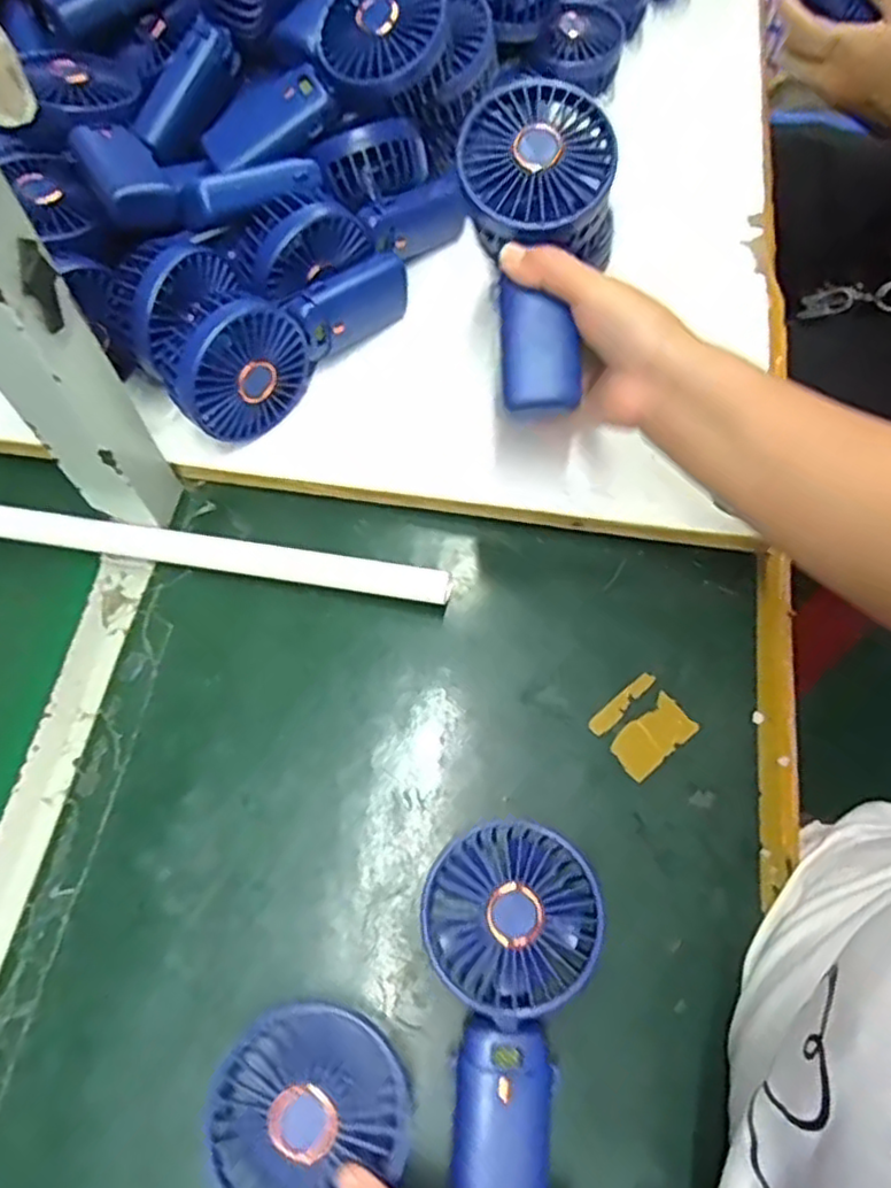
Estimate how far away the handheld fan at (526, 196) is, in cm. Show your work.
Opposite edges: (535, 77), (535, 413)
True size ≈ 18.8 cm
Size in pixels = 413 − 77 = 336 px
Focal length ≈ 750 px
Depth = focal length × true size ÷ size in pixels = 750 × 18.8 ÷ 336 = 42.0 cm
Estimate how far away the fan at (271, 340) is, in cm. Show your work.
Opposite edges: (185, 416), (395, 256)
True size ≈ 17.0 cm
Size in pixels = √((395 − 185)² + (416 − 256)²) = 264 px
Depth = focal length × true size ÷ size in pixels = 750 × 17.0 ÷ 264 = 48.3 cm
